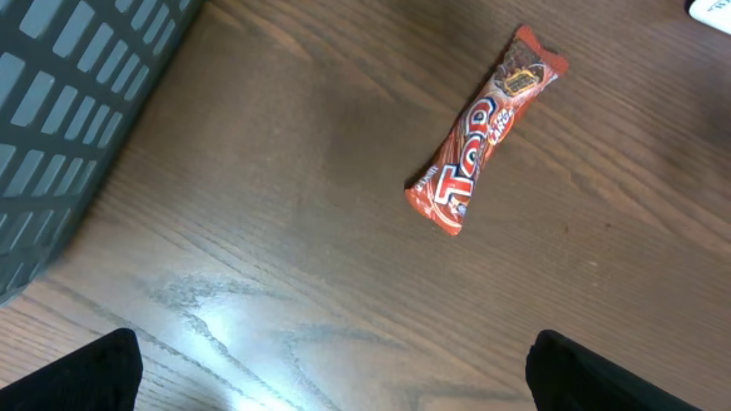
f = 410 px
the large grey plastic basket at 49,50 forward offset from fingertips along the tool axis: 118 mm
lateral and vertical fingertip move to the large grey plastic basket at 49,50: left 123 mm, up 57 mm
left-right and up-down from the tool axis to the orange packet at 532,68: right 163 mm, up 30 mm
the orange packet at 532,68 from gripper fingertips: 323 mm
